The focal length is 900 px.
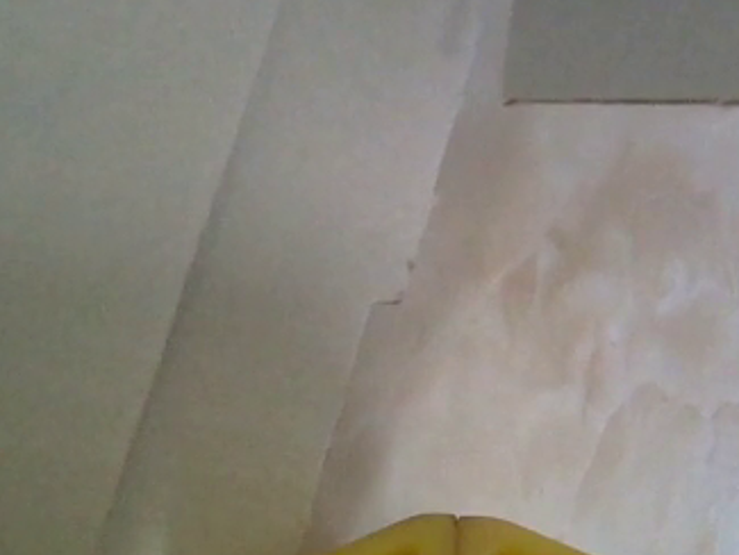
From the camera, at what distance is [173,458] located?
8.3 centimetres

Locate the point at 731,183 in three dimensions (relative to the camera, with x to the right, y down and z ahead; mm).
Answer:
(71, -18, 169)

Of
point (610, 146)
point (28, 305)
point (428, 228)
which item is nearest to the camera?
point (28, 305)

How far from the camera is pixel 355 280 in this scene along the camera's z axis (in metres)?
0.098

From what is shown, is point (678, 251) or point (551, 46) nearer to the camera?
point (551, 46)

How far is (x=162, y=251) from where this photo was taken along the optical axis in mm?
81

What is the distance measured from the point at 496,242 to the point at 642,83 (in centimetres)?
4.4

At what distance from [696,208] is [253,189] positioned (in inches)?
3.92

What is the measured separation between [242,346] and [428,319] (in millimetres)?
27

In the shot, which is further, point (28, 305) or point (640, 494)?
point (640, 494)

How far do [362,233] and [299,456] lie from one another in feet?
0.080

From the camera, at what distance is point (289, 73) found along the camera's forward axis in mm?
91

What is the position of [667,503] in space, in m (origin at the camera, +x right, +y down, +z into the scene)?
(0.051, 0.039, 0.151)

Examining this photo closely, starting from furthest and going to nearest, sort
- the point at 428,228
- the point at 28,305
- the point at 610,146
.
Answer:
the point at 610,146 > the point at 428,228 > the point at 28,305

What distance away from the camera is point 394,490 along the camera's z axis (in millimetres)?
103

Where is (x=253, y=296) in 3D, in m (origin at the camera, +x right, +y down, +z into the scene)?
(-0.011, 0.002, 0.088)

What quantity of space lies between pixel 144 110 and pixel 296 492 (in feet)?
0.133

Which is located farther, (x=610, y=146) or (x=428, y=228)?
(x=610, y=146)

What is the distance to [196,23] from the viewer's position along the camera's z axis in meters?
0.083

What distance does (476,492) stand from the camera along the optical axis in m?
0.113

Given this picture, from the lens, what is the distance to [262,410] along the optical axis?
89 mm

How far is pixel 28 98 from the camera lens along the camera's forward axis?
7.2 centimetres

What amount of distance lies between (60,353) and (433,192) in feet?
0.159
